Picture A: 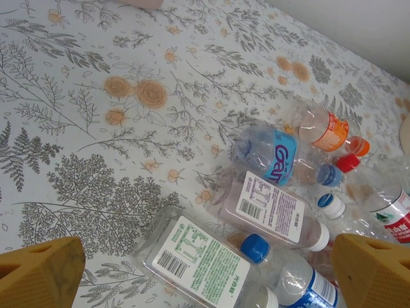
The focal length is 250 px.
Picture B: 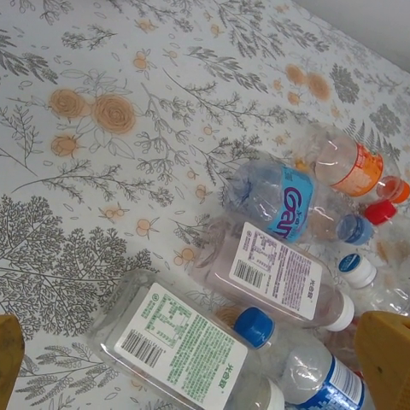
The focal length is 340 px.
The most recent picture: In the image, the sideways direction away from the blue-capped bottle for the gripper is left.
